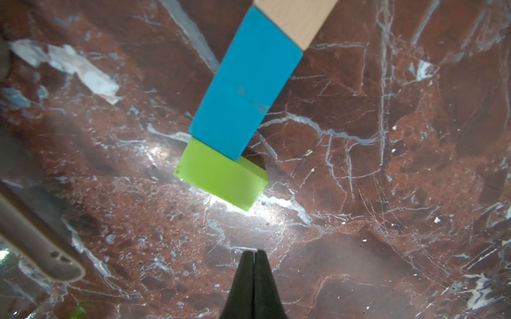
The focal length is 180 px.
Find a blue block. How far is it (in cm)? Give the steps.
Pixel: (261, 59)
Edge pixels: (219, 69), (274, 101)
Size in pixels = √((274 - 219)² + (101 - 69)²) = 64 px
True size ≈ 2.9 cm
Depth = focal length × true size / size in pixels = 180 × 2.9 / 64 = 8.2 cm
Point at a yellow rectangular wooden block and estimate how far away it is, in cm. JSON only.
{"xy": [299, 17], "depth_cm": 7.6}
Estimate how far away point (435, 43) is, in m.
0.100
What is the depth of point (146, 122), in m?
0.099
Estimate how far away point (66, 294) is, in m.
0.140
